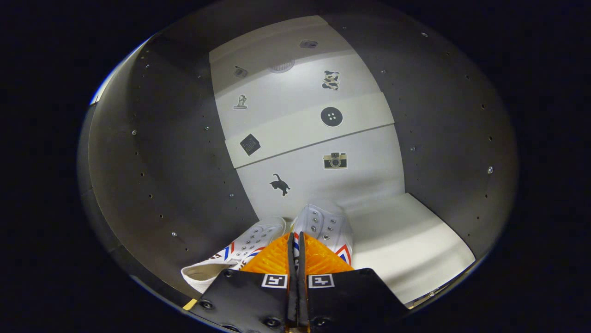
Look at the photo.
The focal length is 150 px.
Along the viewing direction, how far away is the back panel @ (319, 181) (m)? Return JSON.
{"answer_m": 0.282}
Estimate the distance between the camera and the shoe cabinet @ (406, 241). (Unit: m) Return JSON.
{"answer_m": 0.143}
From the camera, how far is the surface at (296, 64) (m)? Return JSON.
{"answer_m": 0.232}
